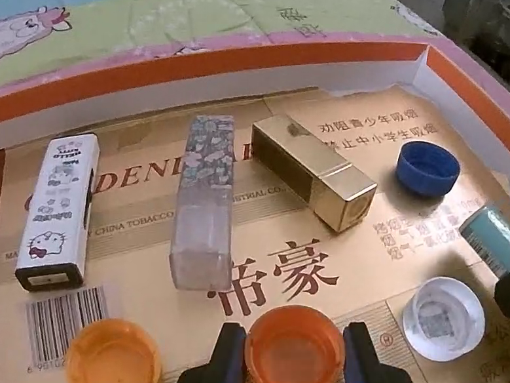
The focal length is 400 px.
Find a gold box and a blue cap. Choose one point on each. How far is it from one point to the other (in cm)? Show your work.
Gold box: pixel (313, 170), depth ≈ 15.7 cm
Blue cap: pixel (426, 167), depth ≈ 18.7 cm
Offset in the image plane ≈ 5.7 cm
Depth offset = 18.7 − 15.7 = 3.0 cm
Straight-line distance = √(offset in the image plane² + depth offset²) = √(5.7² + 3.0²) = 6.4 cm
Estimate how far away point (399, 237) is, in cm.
16.7
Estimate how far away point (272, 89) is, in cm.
21.4
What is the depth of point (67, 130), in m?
0.176
